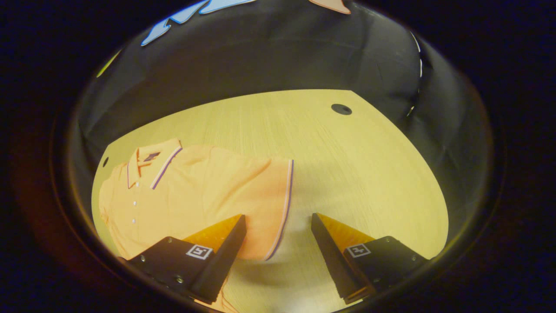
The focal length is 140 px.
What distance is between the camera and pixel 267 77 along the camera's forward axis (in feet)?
1.09

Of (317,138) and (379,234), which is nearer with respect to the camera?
(379,234)

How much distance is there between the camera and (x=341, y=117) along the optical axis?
0.28 m

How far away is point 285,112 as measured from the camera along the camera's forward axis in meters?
0.29

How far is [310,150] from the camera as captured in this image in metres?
0.22

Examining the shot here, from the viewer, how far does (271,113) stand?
0.958 feet

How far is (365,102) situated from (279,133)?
321 mm

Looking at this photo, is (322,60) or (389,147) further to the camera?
(322,60)

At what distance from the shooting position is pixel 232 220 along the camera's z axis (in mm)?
125

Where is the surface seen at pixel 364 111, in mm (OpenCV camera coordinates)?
(229, -148, 298)

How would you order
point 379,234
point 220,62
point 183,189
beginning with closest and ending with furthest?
point 379,234 < point 183,189 < point 220,62

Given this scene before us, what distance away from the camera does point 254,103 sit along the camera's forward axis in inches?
13.08

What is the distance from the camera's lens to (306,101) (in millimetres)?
326

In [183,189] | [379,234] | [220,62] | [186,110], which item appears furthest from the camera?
[186,110]

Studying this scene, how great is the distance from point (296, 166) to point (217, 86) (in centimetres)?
34.5

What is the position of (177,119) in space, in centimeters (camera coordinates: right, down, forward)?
(-30.2, -13.8, 31.6)

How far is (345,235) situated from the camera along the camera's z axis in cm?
8.8

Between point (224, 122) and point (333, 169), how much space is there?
0.24 metres

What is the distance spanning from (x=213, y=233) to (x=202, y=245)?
0.076ft

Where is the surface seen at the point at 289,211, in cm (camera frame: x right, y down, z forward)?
(1.2, 6.9, 15.3)

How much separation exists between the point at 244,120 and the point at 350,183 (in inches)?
9.66

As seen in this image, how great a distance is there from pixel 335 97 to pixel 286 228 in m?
0.40

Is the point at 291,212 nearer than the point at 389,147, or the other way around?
the point at 291,212
